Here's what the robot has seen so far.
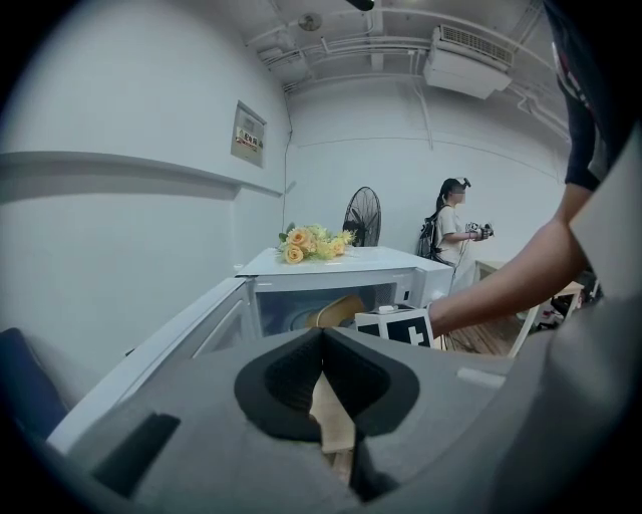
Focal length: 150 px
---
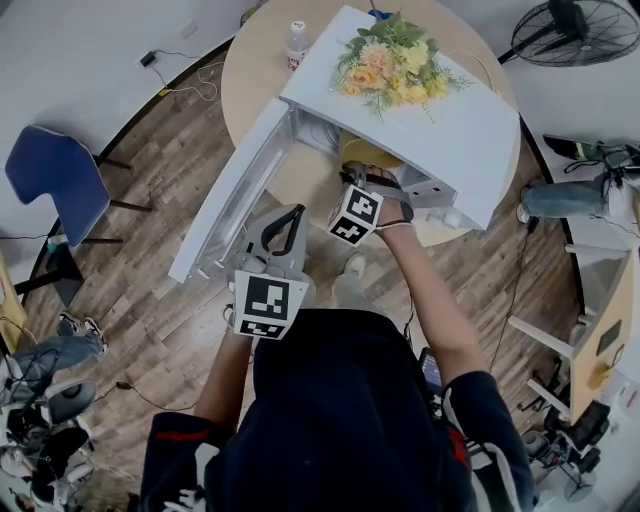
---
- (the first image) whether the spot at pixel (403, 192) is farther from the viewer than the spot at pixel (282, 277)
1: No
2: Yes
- 2
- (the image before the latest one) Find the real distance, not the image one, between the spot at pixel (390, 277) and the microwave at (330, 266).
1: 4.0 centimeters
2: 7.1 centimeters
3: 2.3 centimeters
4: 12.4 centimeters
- 4
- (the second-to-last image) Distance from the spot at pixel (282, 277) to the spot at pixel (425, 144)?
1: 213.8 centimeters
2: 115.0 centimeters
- 1
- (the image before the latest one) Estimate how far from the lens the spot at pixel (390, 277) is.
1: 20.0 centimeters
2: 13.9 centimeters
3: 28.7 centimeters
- 3
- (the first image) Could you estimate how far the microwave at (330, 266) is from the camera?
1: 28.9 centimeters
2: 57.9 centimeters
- 1
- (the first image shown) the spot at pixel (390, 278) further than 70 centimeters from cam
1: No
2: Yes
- 1
